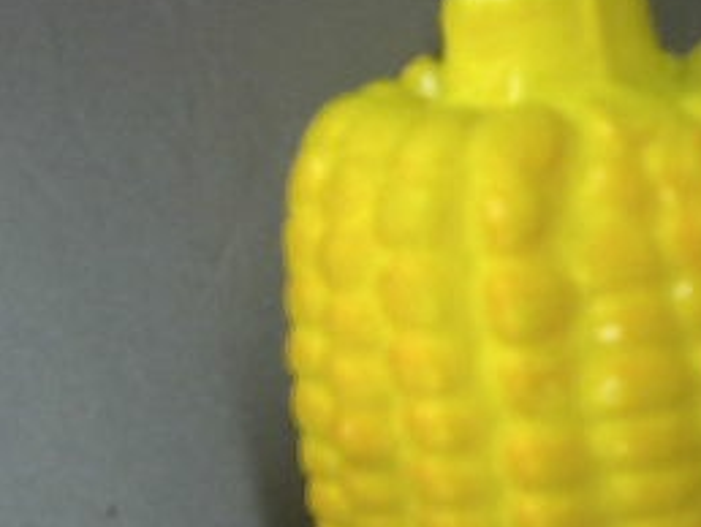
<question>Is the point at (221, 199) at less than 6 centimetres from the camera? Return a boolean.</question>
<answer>false</answer>
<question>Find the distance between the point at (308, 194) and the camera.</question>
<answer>10.4 centimetres</answer>
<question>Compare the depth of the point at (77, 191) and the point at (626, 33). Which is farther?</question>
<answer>the point at (77, 191)</answer>
